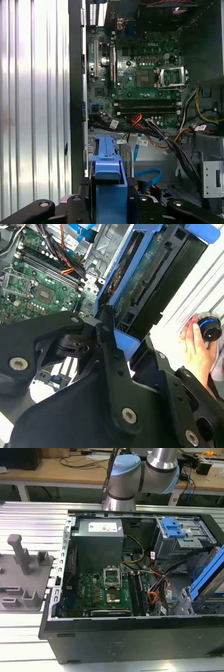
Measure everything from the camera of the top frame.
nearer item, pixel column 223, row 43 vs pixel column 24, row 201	pixel column 223, row 43
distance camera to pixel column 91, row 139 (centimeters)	45.3
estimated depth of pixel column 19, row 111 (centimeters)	45.0
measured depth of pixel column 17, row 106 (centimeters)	45.0
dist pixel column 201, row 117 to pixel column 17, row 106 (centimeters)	43.5
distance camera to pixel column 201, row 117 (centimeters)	44.9
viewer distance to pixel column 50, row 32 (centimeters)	46.3
